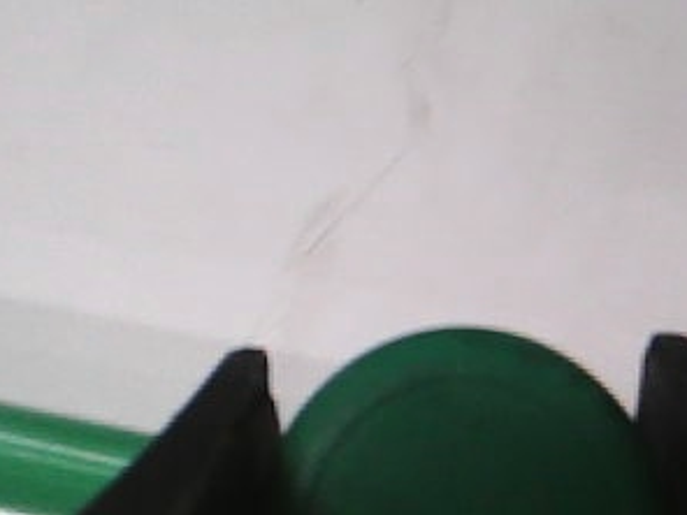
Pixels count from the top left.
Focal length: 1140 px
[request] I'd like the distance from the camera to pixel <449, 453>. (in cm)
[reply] Approx. 10.2 centimeters.
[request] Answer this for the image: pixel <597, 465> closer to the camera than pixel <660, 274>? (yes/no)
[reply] Yes.
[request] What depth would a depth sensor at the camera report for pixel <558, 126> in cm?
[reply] Approx. 27.8 centimeters.
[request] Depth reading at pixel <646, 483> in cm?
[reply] Approx. 10.1 centimeters.
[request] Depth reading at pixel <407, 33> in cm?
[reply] Approx. 28.7 centimeters.
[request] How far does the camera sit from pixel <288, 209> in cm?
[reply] Approx. 28.1 centimeters.
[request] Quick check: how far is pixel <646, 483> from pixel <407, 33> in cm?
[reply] Approx. 20.2 centimeters.
